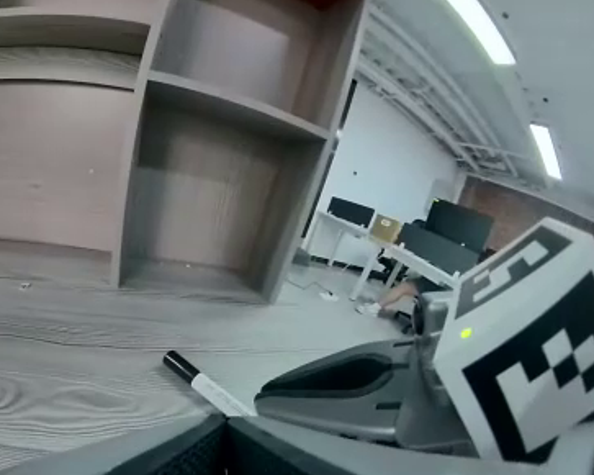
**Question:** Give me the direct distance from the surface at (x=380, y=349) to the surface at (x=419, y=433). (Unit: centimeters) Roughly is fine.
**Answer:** Around 6 centimeters.

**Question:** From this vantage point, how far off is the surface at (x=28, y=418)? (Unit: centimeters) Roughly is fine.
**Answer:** Around 7 centimeters.

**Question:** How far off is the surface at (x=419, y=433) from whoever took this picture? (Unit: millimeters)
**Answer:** Around 92 millimeters.

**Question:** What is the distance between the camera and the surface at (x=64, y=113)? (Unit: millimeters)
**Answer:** Around 270 millimeters.

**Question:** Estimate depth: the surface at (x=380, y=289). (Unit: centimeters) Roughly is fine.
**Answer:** Around 355 centimeters.

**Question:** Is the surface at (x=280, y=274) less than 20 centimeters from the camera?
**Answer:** Nope.

